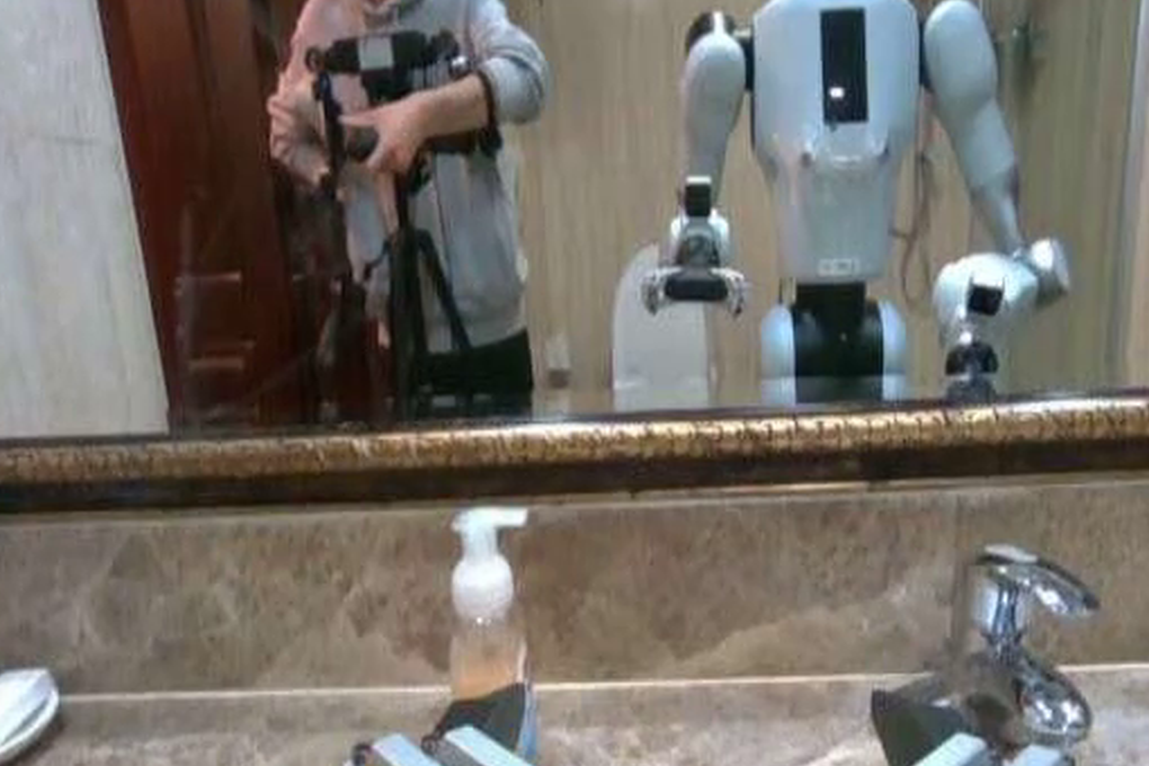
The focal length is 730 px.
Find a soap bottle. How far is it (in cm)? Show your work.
Position in the image: (490, 647)
Edges: (455, 634), (524, 632)
Span in pixels = sqrt((524 - 455)^2 + (634 - 632)^2) = 69 px
Physical span: about 4.5 cm
Depth = focal length * physical span / span in pixels = 730 * 4.5 / 69 = 47.6 cm
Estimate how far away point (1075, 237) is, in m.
2.236
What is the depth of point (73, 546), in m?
0.591
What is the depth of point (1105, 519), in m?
0.552
